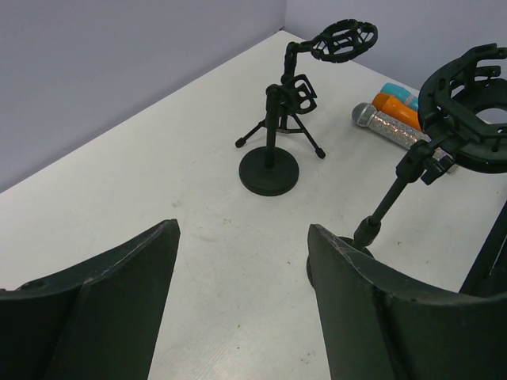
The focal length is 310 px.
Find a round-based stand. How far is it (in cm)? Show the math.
Location: (273, 181)
Endpoints: (239, 171), (299, 171)
Size in pixels = 299 − 239 = 60 px
Actual size ≈ 11.3 cm
Distance = focal length × actual size ÷ size in pixels = 310 × 11.3 ÷ 60 = 58.4 cm
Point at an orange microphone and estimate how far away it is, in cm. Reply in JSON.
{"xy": [386, 103], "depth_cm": 67.1}
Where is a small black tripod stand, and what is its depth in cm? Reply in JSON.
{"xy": [291, 98], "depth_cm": 45.2}
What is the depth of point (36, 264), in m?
0.492
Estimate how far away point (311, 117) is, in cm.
70.1
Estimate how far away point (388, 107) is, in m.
0.668
